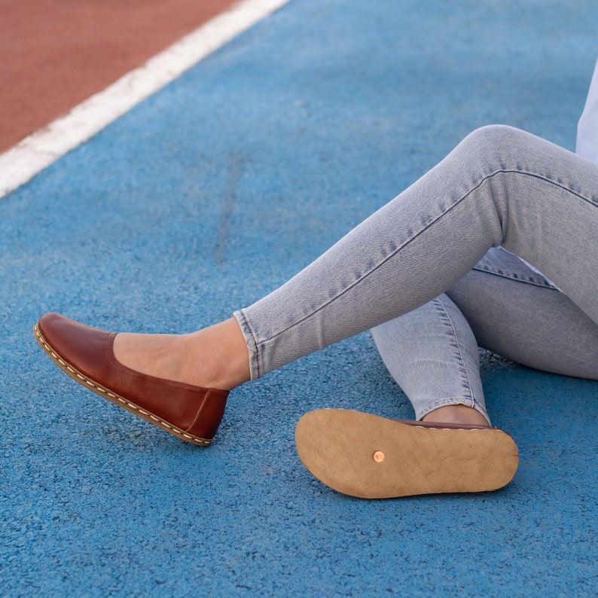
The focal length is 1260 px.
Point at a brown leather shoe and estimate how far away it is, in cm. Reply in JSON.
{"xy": [402, 454], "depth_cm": 139.1}
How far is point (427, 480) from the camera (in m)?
1.411
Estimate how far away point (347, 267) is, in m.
1.420
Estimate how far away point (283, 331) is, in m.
1.430
